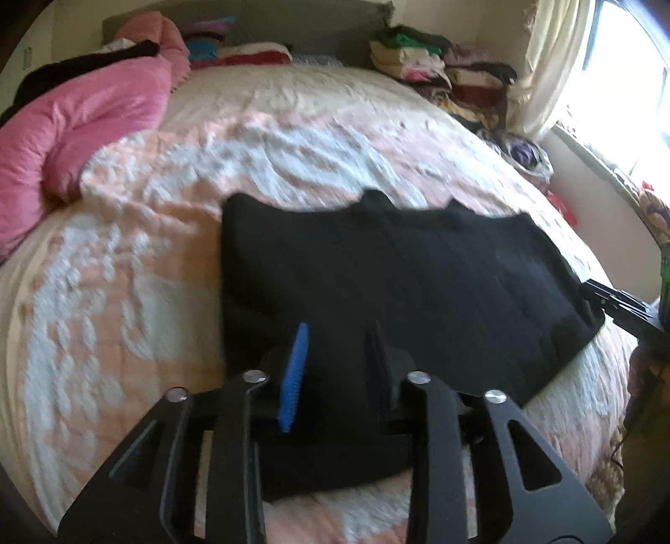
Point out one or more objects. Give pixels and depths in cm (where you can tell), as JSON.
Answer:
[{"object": "black garment", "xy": [402, 285], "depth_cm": 20.1}, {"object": "pink duvet", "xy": [76, 121]}]

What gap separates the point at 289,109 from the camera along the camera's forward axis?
20.17 inches

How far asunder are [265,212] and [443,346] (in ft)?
0.55

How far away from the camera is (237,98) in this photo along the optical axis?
1.819 ft

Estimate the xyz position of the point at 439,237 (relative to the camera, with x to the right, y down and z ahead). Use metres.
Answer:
(0.111, -0.031, 0.256)

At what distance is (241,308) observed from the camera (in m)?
0.15

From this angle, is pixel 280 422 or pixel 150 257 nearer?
pixel 280 422

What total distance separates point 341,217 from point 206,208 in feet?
0.43

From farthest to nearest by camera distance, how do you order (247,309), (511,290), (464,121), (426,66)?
(464,121), (426,66), (511,290), (247,309)

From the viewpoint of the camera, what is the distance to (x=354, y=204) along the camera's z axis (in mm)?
251

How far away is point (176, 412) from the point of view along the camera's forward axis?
56 mm

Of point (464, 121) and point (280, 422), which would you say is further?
point (464, 121)

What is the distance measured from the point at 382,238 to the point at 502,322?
13.5 cm

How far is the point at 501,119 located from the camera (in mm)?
1330

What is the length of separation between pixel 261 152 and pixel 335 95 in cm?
52.5

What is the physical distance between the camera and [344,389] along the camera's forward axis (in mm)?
134

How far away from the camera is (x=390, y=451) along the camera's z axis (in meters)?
0.12

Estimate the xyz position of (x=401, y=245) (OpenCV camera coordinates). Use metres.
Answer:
(0.063, -0.020, 0.236)
